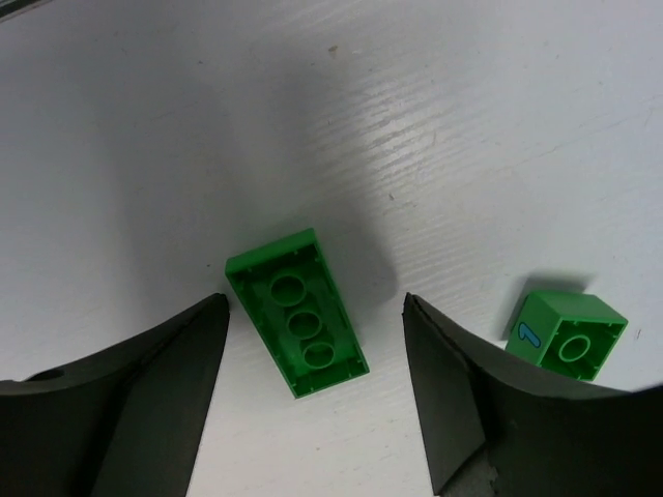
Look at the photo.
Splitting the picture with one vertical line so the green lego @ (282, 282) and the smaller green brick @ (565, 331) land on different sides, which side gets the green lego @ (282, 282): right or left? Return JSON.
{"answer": "left"}
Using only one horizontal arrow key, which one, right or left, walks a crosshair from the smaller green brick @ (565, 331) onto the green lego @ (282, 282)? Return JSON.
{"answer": "left"}
